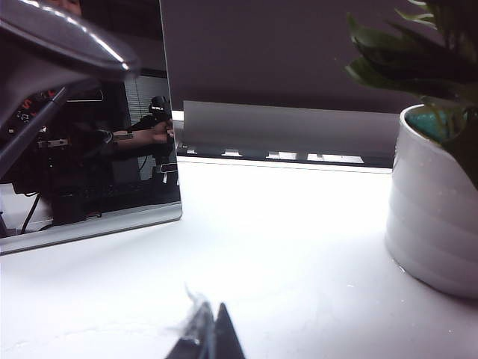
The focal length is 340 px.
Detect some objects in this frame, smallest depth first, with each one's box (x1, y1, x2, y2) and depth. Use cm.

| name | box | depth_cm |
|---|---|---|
| green potted plant | [346, 0, 478, 298] | 27.5 |
| white plant pot | [385, 105, 478, 298] | 28.0 |

